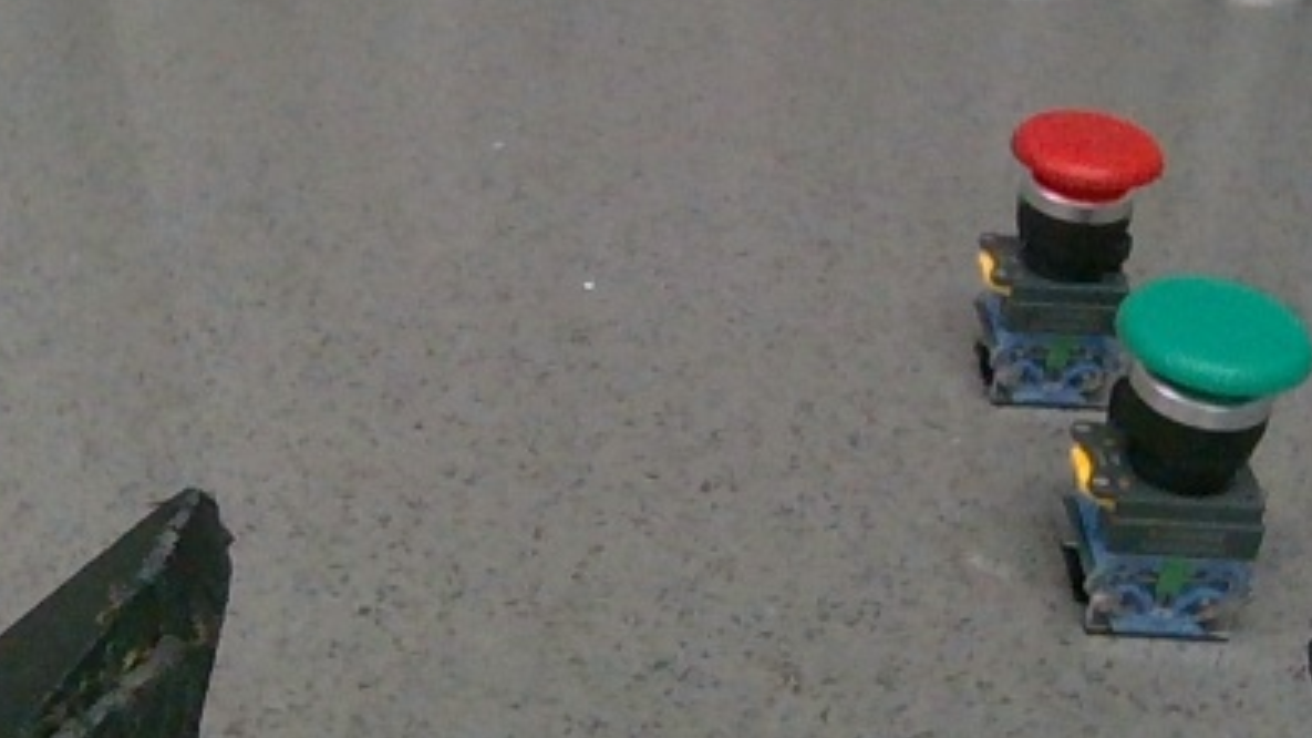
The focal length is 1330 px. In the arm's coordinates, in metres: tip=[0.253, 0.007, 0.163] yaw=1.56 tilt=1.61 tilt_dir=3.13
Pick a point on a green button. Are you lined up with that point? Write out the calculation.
Green button: pixel (1214, 337)
Spot straight below the gripper: below the image
Offset right in the image ≈ 0.107 m
Offset up in the image ≈ 0.142 m
Image right, in the arm's axes = (cos(yaw), sin(yaw)) = (cos(1.56), sin(1.56)) = (0.011, 1.000)
Image up, in the arm's axes = (-sin(yaw), cos(yaw)) = (-1.000, 0.011)
Move = offset right × image right + offset up × image up = 0.107 × (0.011, 1.000) + 0.142 × (-1.000, 0.011) = (-0.141, 0.109) m
Target = tip + move = (0.253, 0.007) + (-0.141, 0.109) = (0.112, 0.116) m
Distance to move = √((-0.141)² + 0.109²) = 0.178 m
Lined up (within 0.02 m)? 0.178 ≥ 0.02, so no
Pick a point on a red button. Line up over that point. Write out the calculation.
Red button: pixel (1081, 154)
Spot straight below the gripper: below the image
Offset right in the image ≈ 0.106 m
Offset up in the image ≈ 0.225 m
Image right, in the arm's axes = (cos(yaw), sin(yaw)) = (cos(1.56), sin(1.56)) = (0.011, 1.000)
Image up, in the arm's axes = (-sin(yaw), cos(yaw)) = (-1.000, 0.011)
Move = offset right × image right + offset up × image up = 0.106 × (0.011, 1.000) + 0.225 × (-1.000, 0.011) = (-0.224, 0.108) m
Target = tip + move = (0.253, 0.007) + (-0.224, 0.108) = (0.029, 0.115) m
Distance to move = √((-0.224)² + 0.108²) = 0.249 m
Lined up already (within 0.02 m)? 0.249 ≥ 0.02, so no
